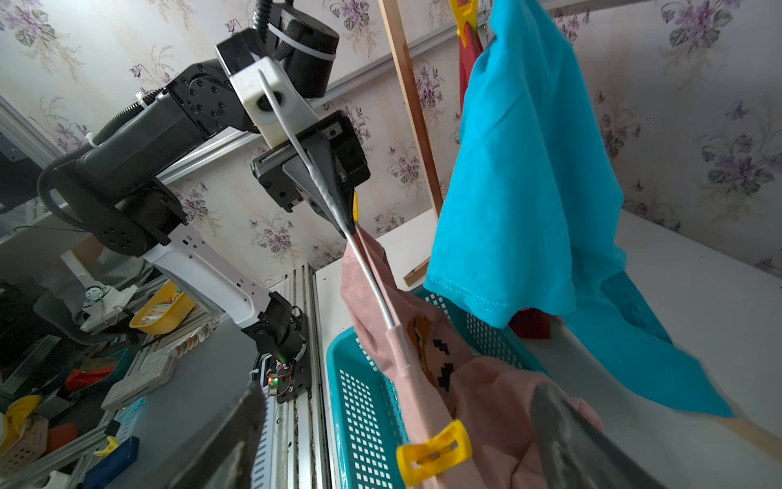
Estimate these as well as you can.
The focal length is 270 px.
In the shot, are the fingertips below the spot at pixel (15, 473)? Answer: No
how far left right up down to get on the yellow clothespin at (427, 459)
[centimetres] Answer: Right: 1.4 cm / down: 4.7 cm
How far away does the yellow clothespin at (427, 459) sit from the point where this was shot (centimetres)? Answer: Roughly 12.2 cm
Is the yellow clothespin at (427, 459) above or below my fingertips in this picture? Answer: Below
